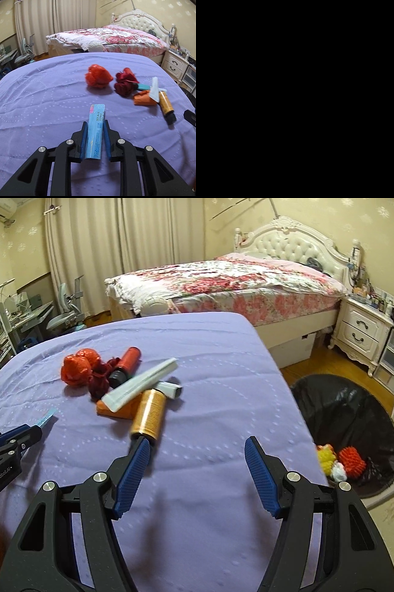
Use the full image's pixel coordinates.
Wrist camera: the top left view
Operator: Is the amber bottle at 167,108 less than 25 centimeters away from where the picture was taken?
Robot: yes
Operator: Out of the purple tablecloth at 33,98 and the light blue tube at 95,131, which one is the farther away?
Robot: the purple tablecloth
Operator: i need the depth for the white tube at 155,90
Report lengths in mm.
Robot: around 161 millimeters
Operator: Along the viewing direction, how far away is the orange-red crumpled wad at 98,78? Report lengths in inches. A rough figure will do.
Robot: around 7 inches
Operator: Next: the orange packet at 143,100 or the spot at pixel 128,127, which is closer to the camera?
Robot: the spot at pixel 128,127
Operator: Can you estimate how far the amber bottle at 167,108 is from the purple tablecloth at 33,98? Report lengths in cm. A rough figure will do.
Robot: around 28 centimeters
